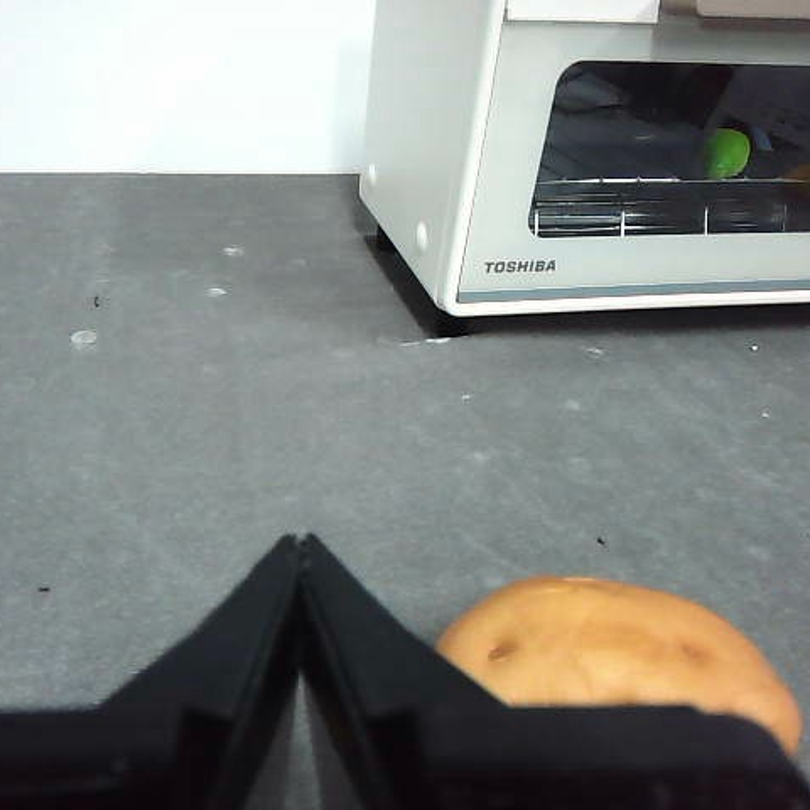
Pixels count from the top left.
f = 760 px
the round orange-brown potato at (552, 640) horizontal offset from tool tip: Right 2.5 inches
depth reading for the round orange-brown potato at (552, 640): 7.7 inches
